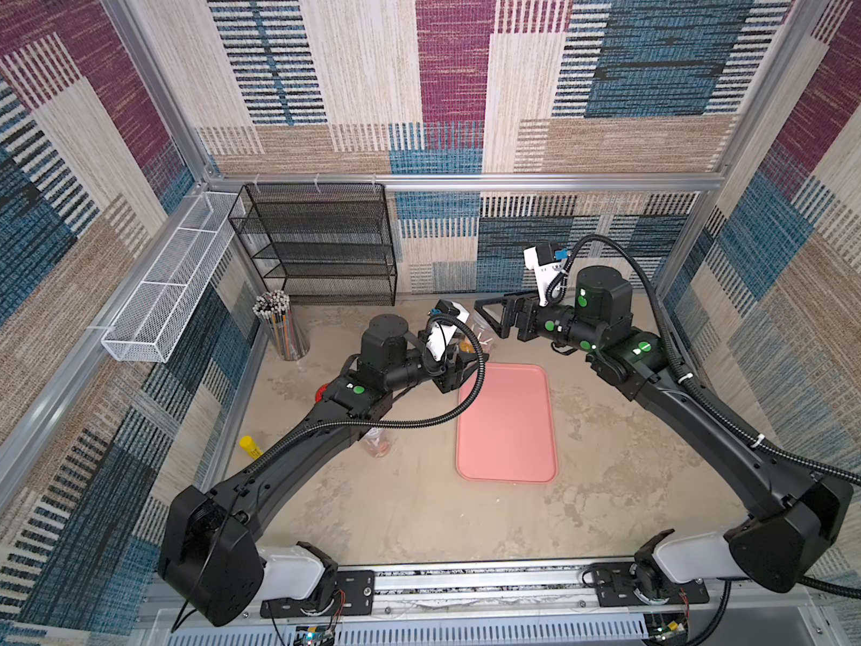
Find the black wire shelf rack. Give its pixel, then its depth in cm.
(311, 243), 111.8 cm
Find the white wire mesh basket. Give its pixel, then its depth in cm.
(149, 327), 71.6 cm
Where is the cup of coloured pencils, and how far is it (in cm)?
(293, 342), 104.7 cm
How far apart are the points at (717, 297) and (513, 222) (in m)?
0.544
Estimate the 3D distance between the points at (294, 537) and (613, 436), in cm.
72.2
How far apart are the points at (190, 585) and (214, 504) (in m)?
0.084
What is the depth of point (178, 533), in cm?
41.9
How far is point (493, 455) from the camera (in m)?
0.913
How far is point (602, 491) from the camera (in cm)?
86.8
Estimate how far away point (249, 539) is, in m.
0.407
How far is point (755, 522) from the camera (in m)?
0.470
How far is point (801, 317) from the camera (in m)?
0.767
